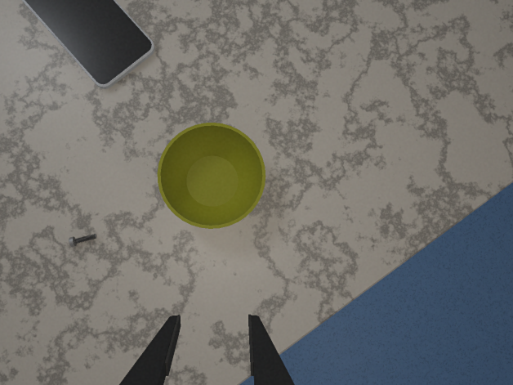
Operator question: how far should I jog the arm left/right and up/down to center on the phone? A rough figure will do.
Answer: 137 mm left and 148 mm up should do it.
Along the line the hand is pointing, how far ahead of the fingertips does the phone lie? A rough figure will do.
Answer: Looks like 283 mm.
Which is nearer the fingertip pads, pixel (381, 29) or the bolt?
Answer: Closest is the bolt.
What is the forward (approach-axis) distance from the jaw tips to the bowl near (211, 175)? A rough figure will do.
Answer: Close to 237 mm.
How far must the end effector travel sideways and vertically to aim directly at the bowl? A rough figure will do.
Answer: You'd go 17 mm left and 11 mm up.
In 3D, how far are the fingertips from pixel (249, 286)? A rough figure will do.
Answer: 221 mm from the fingertips.
